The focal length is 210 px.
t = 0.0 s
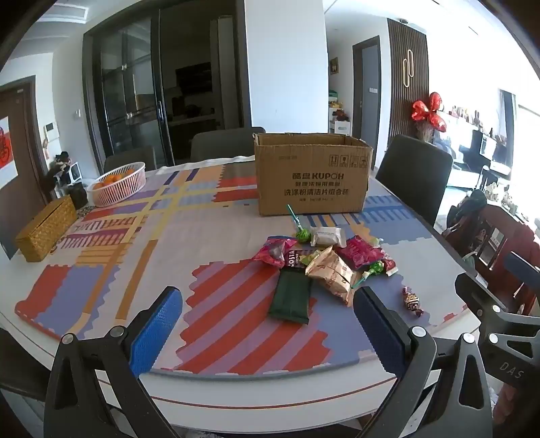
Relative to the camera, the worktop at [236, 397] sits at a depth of 16 cm.
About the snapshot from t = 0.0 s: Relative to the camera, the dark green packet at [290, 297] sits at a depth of 26 cm.
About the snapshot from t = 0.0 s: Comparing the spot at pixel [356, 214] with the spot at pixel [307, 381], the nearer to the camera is the spot at pixel [307, 381].
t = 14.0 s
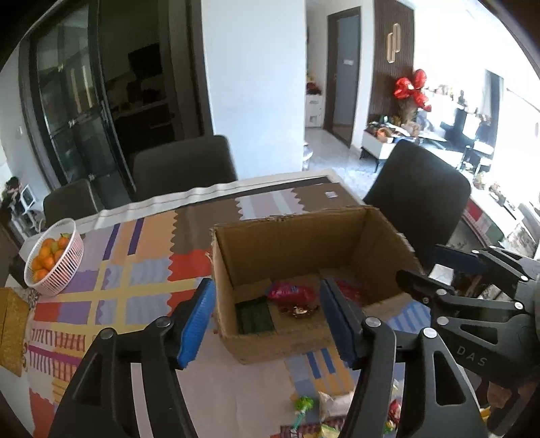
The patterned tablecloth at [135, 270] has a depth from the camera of 39 cm.
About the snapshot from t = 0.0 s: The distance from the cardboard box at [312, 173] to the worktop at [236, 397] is 38 cm.
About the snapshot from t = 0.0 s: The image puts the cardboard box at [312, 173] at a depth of 38 cm.
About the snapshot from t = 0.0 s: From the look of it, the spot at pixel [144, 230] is 43 cm from the camera.
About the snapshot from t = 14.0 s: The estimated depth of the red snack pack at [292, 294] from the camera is 32 cm.
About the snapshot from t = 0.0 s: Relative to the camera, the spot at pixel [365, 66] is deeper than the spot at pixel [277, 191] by 204 cm.
